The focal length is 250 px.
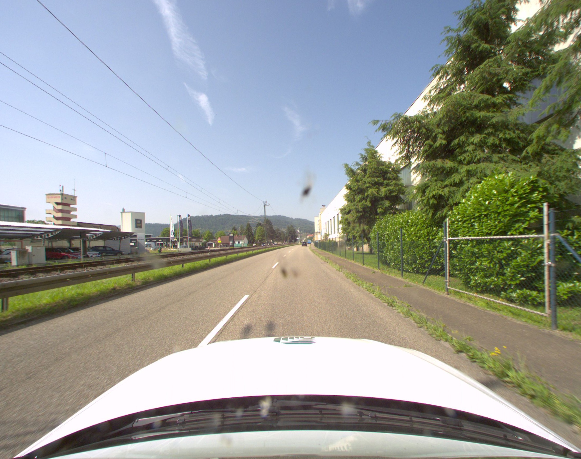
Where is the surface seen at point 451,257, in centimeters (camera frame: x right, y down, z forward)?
(476, 84, 746)

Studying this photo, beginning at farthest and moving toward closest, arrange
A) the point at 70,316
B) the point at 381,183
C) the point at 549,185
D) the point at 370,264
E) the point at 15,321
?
the point at 381,183 > the point at 370,264 > the point at 549,185 > the point at 70,316 > the point at 15,321

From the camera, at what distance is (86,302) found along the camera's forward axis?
20.2 ft

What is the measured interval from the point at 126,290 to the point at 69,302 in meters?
1.86

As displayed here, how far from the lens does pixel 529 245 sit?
17.4 feet

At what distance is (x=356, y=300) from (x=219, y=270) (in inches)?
361

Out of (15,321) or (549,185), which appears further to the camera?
(549,185)

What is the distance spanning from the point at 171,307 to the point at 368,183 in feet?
54.6

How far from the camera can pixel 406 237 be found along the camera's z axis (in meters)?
10.1

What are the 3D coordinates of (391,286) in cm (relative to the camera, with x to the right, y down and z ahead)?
(313, 176, 778)

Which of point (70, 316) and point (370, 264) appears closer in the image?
point (70, 316)

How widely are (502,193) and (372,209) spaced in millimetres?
12505

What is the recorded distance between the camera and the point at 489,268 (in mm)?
5940

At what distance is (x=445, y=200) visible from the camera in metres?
7.46

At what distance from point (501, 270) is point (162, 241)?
82093mm

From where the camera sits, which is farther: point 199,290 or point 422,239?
point 422,239

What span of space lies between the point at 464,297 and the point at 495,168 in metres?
3.18

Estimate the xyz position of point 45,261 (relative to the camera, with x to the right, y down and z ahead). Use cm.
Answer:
(-1406, 185, 1444)

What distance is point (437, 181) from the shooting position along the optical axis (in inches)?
307

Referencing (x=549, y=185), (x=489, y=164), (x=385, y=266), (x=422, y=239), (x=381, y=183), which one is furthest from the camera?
(x=381, y=183)

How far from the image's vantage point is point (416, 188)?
7.89 meters

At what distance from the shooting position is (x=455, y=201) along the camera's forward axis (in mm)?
7088

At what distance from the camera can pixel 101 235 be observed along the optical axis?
120 ft
